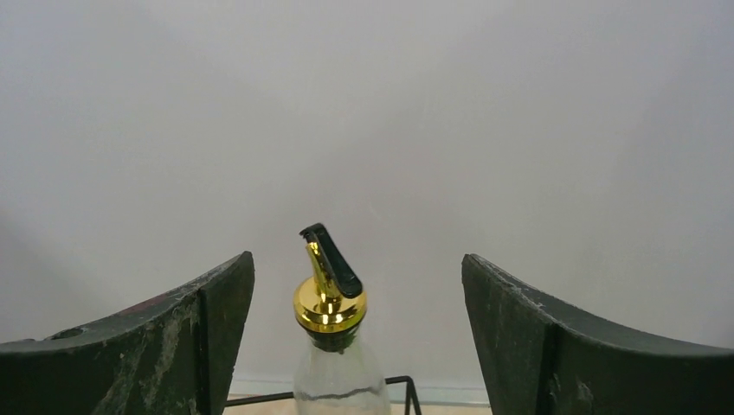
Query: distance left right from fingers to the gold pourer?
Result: Best guess: 13 mm to the left.
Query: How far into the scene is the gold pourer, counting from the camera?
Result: Depth: 173 mm.
